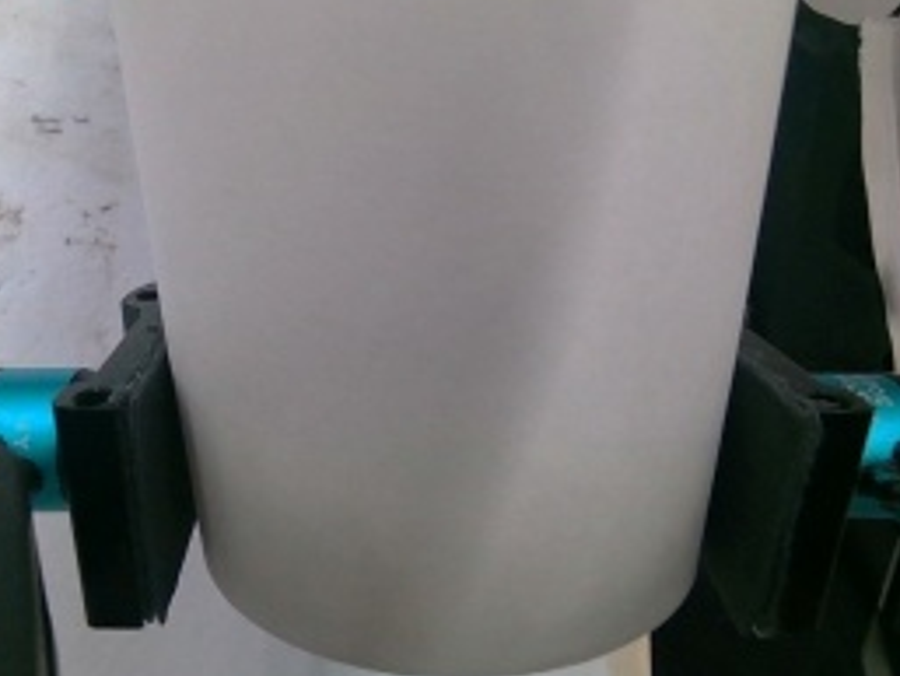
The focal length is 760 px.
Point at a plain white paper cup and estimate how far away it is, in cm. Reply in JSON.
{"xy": [439, 271], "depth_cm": 6.2}
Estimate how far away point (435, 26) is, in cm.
5.5
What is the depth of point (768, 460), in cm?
7.6
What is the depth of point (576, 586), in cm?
7.4
